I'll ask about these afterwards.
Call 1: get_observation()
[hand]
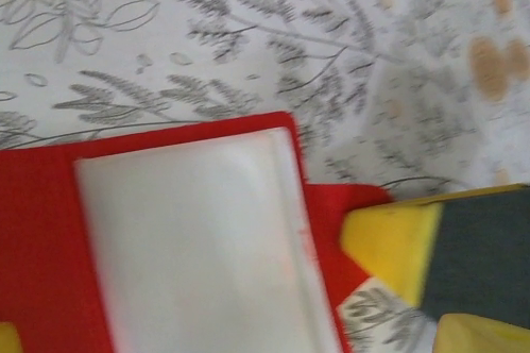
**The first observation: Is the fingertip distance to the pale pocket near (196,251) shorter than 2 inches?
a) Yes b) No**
a

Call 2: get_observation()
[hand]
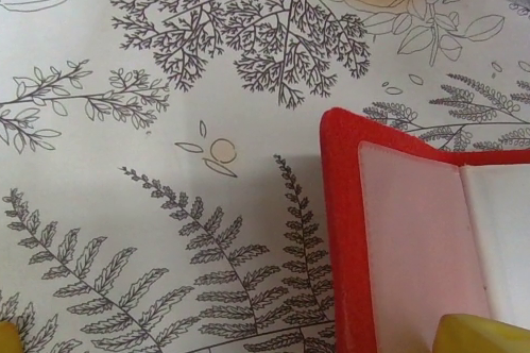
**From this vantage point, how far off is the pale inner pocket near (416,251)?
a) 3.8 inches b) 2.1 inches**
a

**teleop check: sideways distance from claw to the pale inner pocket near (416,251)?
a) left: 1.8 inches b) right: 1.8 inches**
b

